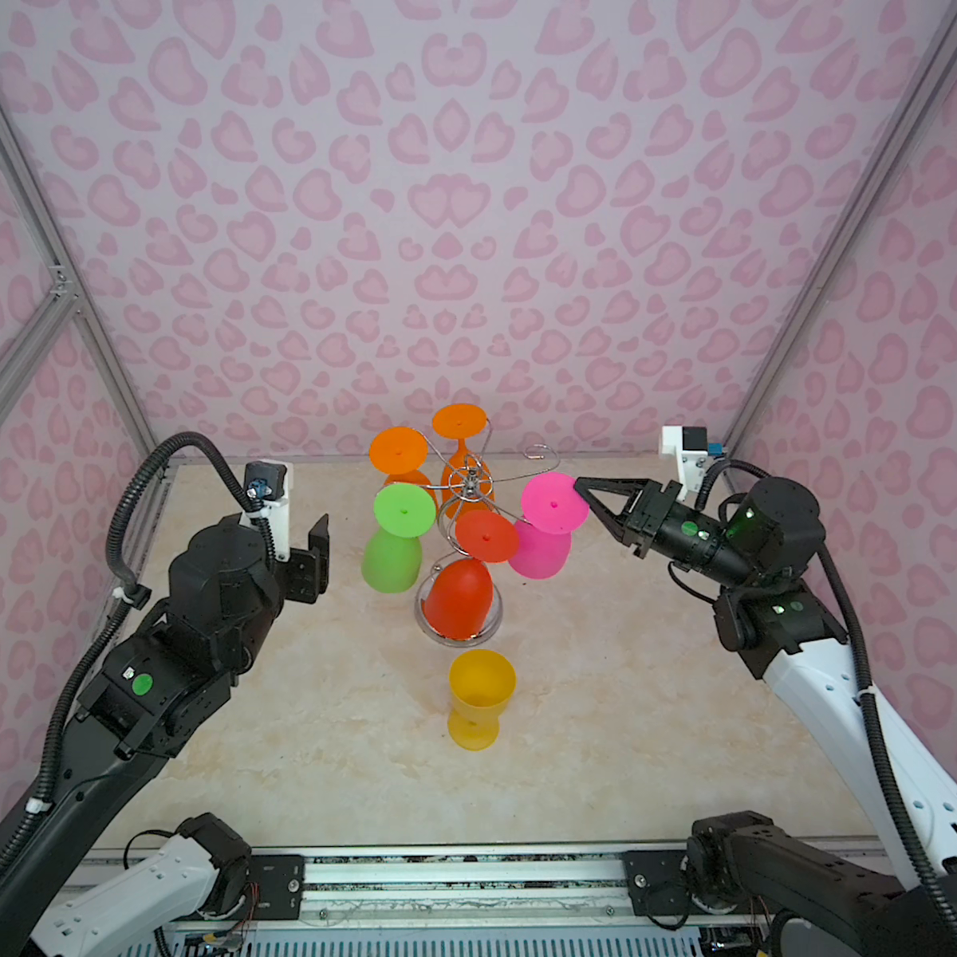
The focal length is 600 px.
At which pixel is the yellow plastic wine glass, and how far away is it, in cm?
(483, 681), 76.8 cm
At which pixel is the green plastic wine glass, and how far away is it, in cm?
(403, 512), 71.2 cm
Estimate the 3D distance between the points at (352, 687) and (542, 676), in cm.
29.5
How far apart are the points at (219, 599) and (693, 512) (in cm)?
47.1
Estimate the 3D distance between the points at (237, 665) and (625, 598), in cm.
73.5
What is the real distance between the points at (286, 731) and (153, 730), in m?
0.494
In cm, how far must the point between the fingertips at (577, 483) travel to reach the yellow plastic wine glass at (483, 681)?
28.4
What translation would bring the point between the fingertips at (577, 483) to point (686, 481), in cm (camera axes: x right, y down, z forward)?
9.7, 0.0, -5.4
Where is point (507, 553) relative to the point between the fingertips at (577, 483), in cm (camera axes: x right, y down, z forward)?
-8.1, 7.7, -1.1
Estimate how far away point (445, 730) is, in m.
0.877
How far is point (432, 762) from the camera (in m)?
0.853
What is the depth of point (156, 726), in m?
0.419
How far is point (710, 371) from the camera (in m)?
1.108
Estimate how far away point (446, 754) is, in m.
0.858
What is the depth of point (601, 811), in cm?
81.5
